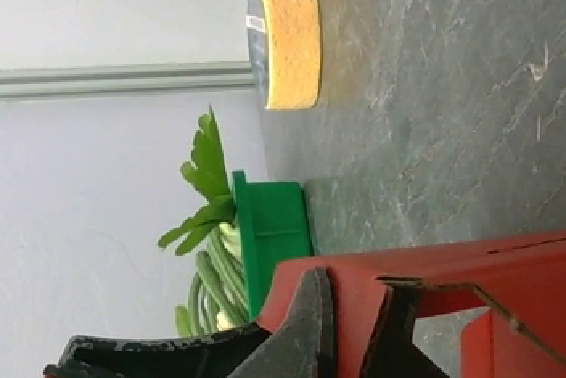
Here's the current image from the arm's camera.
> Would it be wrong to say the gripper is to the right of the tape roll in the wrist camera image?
no
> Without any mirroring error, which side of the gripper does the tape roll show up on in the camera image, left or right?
left
